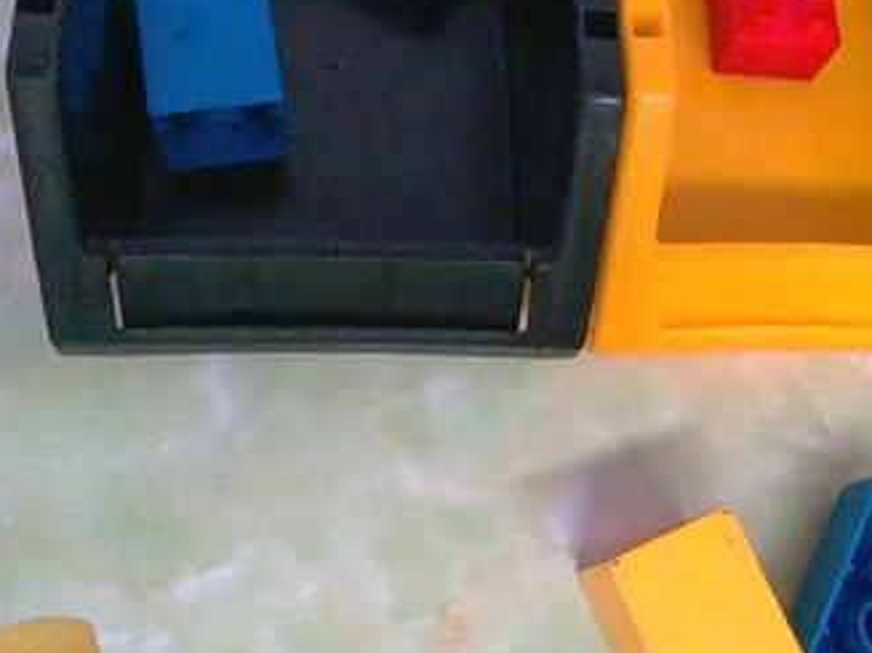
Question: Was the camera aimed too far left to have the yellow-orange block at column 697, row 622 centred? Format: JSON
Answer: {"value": "yes"}

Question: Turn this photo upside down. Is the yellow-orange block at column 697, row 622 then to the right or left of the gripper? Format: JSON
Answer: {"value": "left"}

